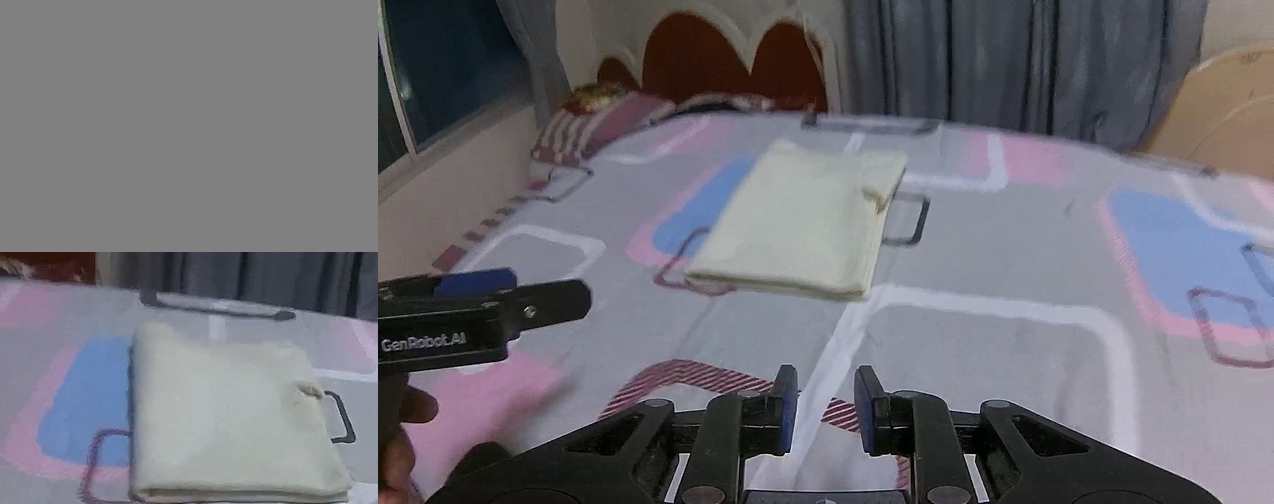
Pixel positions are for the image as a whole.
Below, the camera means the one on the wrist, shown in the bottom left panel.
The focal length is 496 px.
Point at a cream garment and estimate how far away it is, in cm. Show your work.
Location: (232, 421)
Opposite edges: (133, 413), (323, 413)
Apparent span = 323 - 133 = 190 px
Real span ≈ 18.1 cm
Depth = focal length × real span / apparent span = 496 × 18.1 / 190 = 47.3 cm
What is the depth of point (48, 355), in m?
0.58
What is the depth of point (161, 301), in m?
0.79
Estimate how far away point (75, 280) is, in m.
1.55
